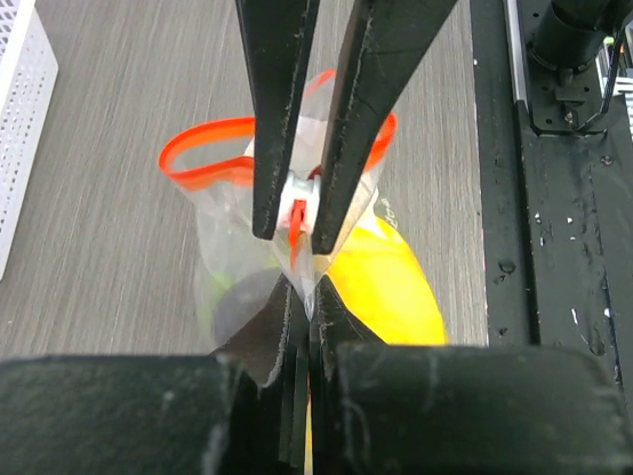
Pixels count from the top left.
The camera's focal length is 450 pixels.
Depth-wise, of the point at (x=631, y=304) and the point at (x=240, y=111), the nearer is the point at (x=631, y=304).
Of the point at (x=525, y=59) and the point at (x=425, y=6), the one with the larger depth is the point at (x=525, y=59).
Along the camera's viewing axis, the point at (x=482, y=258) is 16 inches out.
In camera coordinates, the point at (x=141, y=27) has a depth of 21 inches.
